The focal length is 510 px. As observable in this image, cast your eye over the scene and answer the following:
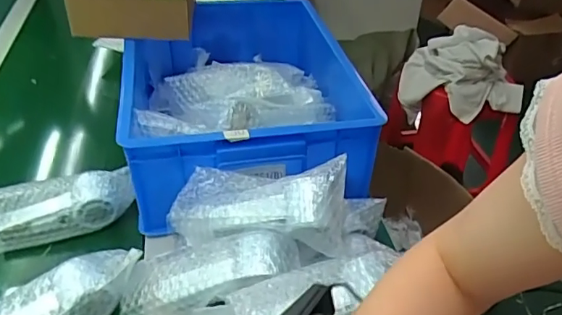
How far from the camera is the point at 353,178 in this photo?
702 mm

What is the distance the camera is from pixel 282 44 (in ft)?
3.218

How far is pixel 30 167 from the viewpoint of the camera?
4.840 ft

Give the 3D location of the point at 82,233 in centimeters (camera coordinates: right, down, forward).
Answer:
(-27.1, 10.5, 71.7)

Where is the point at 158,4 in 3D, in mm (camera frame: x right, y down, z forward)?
(-181, -228, 772)

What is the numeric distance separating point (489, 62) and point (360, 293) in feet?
3.570

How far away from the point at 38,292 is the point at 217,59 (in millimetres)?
572

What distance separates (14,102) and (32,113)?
92 mm

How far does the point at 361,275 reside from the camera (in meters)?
0.501

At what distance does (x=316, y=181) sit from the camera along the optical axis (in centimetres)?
55.3

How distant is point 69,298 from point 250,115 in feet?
1.074

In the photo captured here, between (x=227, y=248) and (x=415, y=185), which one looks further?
(x=415, y=185)

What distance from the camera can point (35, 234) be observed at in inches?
26.84

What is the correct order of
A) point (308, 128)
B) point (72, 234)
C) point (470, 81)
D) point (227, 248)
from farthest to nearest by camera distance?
1. point (470, 81)
2. point (72, 234)
3. point (308, 128)
4. point (227, 248)

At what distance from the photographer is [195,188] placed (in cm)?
62.7

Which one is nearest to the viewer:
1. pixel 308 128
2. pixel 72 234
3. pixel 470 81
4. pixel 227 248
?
pixel 227 248

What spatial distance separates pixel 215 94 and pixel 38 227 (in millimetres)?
317

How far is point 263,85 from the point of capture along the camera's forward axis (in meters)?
0.808

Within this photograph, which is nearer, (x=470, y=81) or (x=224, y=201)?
(x=224, y=201)

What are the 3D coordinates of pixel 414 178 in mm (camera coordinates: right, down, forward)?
(396, 61, 1476)

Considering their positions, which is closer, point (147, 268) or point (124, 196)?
point (147, 268)

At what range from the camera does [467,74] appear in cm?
139.7

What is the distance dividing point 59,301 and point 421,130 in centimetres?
120.6
